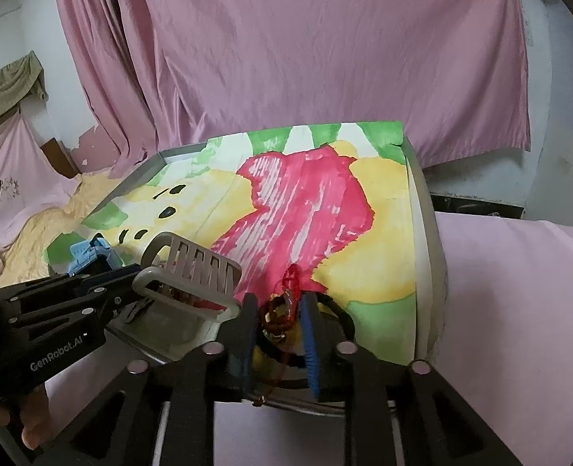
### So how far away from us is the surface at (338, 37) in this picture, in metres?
approx. 0.613 metres

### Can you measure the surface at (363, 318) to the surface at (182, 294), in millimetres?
approx. 106 millimetres

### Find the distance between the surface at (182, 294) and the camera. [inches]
approx. 5.4 inches

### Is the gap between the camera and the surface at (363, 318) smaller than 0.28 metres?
yes

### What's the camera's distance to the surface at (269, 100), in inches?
approx. 31.1 inches

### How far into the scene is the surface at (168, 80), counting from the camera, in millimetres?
approx. 755 millimetres

